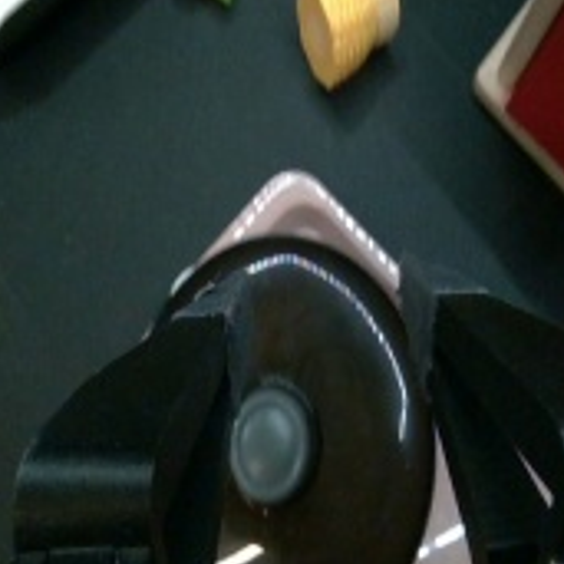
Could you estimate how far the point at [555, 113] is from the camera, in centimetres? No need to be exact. The point at [555, 113] sits about 21 cm away.
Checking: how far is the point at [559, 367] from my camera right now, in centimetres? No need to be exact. 9 cm.
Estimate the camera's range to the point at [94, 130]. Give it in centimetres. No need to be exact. Maybe 26 cm.
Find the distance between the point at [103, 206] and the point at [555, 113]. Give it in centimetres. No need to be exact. approx 21 cm
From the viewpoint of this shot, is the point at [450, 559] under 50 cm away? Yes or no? Yes
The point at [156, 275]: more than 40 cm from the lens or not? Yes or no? No
